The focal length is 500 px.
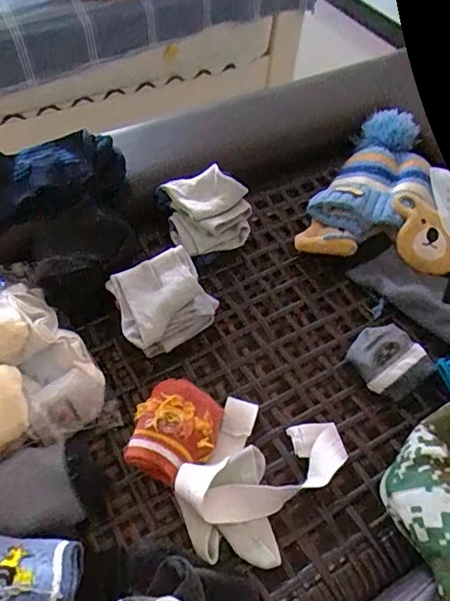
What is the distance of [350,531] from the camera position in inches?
18.52

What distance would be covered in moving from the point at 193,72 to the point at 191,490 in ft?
3.980

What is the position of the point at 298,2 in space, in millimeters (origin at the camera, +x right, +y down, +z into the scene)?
(211, -850, 1397)

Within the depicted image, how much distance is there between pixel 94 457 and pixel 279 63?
1.366m

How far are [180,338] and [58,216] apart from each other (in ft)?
0.723

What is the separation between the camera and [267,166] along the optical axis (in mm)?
728

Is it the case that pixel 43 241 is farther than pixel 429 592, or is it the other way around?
pixel 43 241

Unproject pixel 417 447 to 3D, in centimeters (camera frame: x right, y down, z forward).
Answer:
(17.1, 13.0, 45.5)

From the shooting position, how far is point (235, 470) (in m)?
0.470

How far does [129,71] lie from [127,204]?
0.763m

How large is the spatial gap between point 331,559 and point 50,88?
1.125 meters

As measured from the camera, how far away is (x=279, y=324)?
0.612m

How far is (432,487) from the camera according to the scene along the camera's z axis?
0.423m

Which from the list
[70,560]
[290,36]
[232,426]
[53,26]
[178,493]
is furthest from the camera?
[290,36]

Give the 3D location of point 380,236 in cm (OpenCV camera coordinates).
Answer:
(19.9, -8.2, 64.4)

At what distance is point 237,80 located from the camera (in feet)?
4.754

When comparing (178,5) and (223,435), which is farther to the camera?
(178,5)

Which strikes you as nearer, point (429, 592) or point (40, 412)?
point (429, 592)

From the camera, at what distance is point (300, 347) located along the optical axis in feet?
1.952

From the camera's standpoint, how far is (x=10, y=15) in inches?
40.48

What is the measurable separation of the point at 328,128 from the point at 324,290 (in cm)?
28.1

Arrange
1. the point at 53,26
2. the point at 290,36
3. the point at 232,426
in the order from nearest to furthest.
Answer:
1. the point at 232,426
2. the point at 53,26
3. the point at 290,36

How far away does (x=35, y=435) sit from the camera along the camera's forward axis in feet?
1.545
